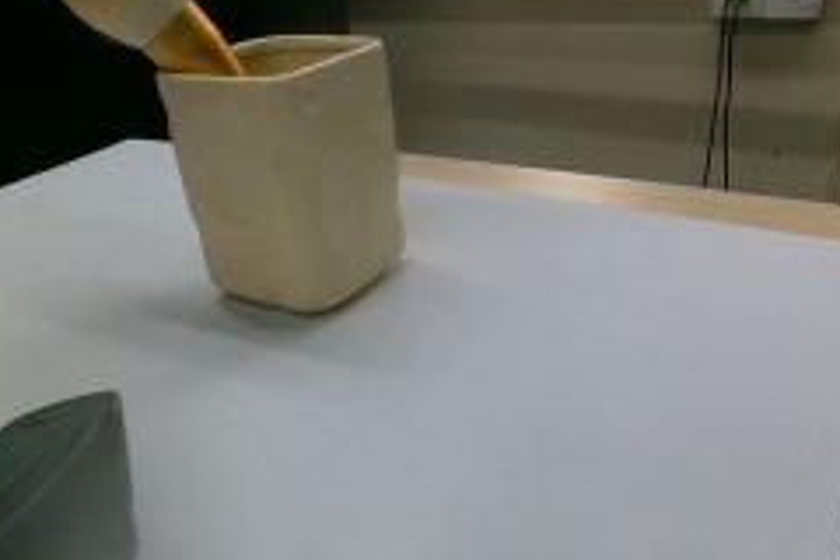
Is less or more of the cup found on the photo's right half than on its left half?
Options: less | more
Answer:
less
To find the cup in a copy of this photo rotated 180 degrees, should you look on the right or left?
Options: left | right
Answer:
right
